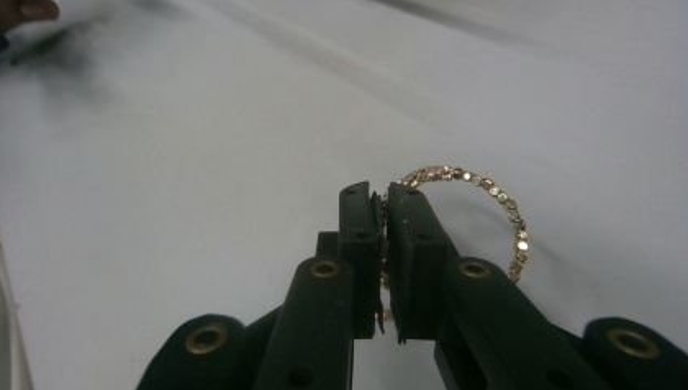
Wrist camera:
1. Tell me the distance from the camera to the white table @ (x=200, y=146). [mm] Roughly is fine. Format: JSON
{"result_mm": 202}
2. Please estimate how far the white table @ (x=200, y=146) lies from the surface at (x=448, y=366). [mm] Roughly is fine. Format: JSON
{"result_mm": 180}
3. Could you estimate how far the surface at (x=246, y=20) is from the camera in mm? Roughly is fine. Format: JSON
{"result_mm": 268}
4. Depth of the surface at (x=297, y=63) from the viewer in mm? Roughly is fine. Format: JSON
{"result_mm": 224}
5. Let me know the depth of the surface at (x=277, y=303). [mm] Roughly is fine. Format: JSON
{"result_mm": 142}
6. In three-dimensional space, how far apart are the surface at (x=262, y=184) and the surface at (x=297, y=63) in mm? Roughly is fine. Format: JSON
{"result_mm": 92}
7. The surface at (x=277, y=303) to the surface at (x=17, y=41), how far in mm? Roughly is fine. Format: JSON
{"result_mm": 402}
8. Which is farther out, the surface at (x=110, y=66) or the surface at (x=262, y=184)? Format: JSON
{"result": "surface at (x=110, y=66)"}
